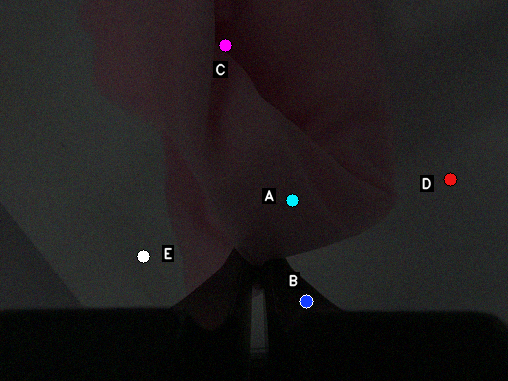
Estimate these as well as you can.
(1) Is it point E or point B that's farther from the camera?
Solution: Point E.
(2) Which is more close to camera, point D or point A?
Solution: Point A.
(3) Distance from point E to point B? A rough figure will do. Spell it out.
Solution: Thirty-two centimetres.
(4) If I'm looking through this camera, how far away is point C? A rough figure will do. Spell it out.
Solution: Nineteen centimetres.
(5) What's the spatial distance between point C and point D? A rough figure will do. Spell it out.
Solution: Thirteen centimetres.
